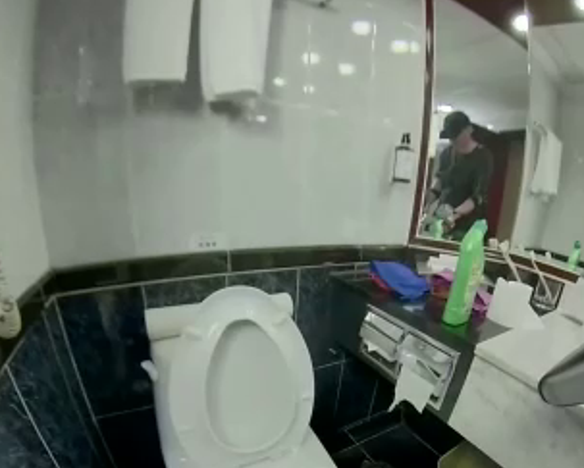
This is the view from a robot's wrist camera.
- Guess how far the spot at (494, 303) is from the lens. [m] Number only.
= 0.664
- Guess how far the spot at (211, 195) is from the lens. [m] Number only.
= 0.774
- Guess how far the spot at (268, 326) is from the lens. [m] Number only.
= 0.625
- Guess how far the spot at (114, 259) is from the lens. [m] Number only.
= 0.673
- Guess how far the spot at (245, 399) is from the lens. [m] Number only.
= 0.615
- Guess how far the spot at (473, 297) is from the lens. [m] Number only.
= 0.609
